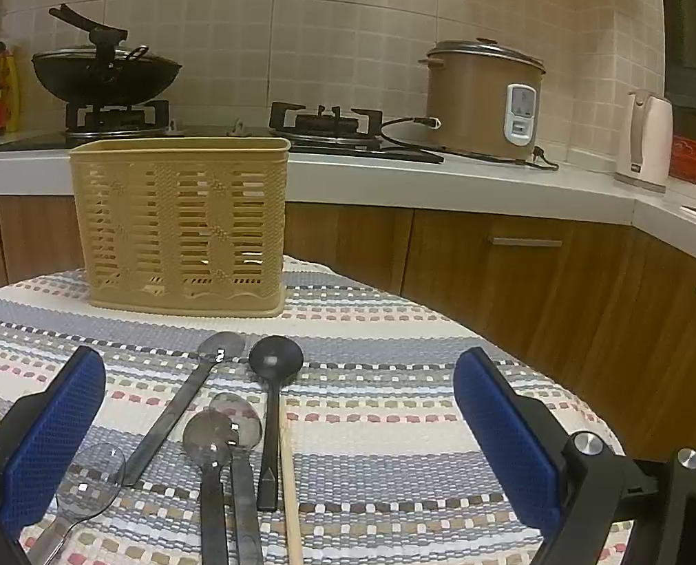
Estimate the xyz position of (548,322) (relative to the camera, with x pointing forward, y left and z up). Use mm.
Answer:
(713, -368, -79)

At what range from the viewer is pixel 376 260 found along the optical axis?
58.6 centimetres

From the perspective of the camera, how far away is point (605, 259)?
0.686m

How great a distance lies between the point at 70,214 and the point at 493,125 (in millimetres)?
761

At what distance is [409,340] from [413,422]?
0.316 ft

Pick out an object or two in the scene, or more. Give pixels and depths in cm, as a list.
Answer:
- black ladle [275, 376]: 27.7 cm
- basket [182, 224]: 31.4 cm
- table [423, 479]: 21.7 cm

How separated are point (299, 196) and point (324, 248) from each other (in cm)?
8.5

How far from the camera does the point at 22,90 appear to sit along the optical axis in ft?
2.631

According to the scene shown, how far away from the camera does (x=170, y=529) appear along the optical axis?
167 mm

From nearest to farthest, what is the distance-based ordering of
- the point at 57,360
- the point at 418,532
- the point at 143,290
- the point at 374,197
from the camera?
1. the point at 418,532
2. the point at 57,360
3. the point at 143,290
4. the point at 374,197

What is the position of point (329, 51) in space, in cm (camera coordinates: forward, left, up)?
(96.0, 3.2, 58.2)

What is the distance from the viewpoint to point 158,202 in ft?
0.992

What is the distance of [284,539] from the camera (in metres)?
0.175

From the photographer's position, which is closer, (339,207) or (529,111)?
(339,207)

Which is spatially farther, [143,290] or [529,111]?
[529,111]

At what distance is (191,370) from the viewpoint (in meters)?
0.282

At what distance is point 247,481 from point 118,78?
0.663m

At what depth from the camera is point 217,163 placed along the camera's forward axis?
295 millimetres
